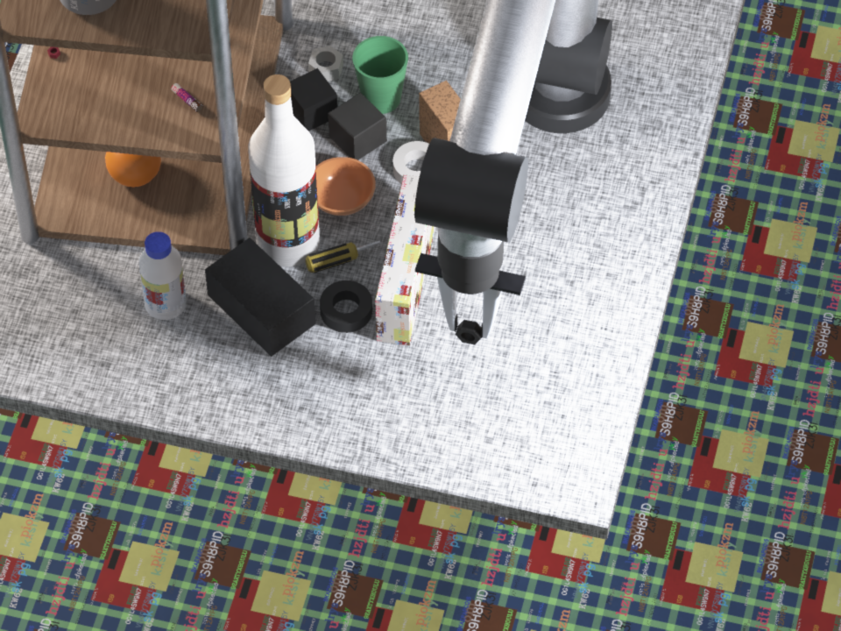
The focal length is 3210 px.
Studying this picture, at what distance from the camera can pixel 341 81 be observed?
3.963m

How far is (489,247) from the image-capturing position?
11.196 ft

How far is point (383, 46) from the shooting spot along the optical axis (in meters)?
3.909

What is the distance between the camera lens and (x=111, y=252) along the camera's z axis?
3821 mm

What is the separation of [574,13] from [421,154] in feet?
0.854

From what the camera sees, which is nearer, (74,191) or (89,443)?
(74,191)

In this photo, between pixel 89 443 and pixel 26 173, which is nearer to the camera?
pixel 26 173

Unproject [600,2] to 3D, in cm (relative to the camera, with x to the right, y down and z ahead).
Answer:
(22.6, -39.4, 403.0)

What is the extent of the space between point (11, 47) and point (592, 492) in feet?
6.066

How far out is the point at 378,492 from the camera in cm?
468.0

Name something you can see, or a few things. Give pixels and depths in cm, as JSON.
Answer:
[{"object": "cube", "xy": [312, 99], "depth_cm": 388.8}, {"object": "box", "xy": [399, 270], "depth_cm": 369.7}]

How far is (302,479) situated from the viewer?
15.398ft

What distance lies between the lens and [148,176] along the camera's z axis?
12.555 ft

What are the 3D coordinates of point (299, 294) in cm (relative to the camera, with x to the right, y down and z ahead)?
(-14.1, -2.4, 371.8)

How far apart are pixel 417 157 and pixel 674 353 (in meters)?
1.028

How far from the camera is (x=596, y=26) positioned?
12.573 ft

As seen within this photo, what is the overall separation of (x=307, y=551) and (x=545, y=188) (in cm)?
95.6

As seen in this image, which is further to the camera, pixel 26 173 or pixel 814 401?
pixel 814 401
